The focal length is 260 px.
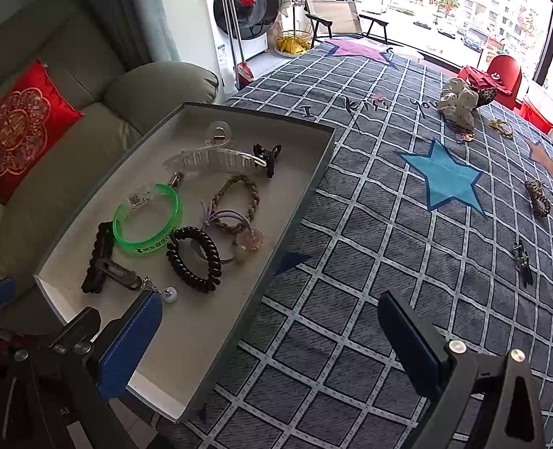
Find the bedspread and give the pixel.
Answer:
(359, 269)

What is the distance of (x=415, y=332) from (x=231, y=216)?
0.175 meters

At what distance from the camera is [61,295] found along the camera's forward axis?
0.613ft

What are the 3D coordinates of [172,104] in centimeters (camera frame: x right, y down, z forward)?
(-23.1, -26.8, 49.4)

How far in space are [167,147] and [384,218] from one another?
0.265 metres

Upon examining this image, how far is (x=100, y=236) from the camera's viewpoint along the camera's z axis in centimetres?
22.0

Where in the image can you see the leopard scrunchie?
[537,196]

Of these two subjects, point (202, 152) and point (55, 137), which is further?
point (55, 137)

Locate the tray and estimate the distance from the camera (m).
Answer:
(283, 203), 0.236 m

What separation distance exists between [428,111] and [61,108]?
0.973m

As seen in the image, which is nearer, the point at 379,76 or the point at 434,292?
the point at 434,292

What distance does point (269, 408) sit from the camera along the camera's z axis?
147mm

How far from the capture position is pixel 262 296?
0.191 meters

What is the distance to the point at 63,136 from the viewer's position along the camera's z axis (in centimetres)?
53.0

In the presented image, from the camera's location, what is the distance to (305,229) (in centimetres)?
22.6

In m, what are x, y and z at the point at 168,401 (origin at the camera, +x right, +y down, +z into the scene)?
(-0.077, 0.129, 0.140)

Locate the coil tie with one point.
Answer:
(193, 258)

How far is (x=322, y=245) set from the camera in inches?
8.49

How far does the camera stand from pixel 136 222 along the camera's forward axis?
233 millimetres

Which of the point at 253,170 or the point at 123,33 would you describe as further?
the point at 123,33

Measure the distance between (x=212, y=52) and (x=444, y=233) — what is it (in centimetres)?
127.5

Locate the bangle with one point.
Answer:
[149,223]
